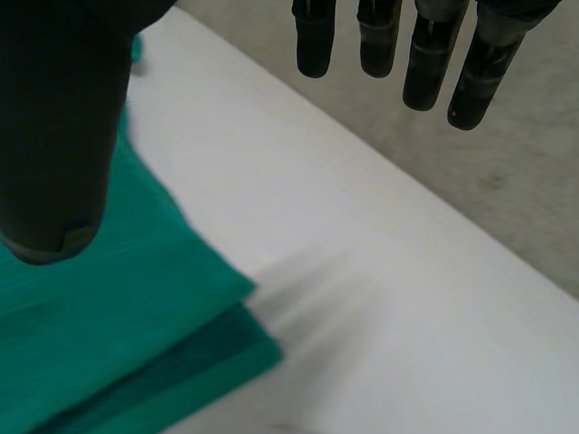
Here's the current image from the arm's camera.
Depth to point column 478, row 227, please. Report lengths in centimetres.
Estimated at 62.7 centimeters.

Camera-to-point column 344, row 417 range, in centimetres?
That's 25.2 centimeters.

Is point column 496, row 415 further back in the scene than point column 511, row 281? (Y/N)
N

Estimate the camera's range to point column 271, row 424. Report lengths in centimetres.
Looks like 22.8 centimeters.

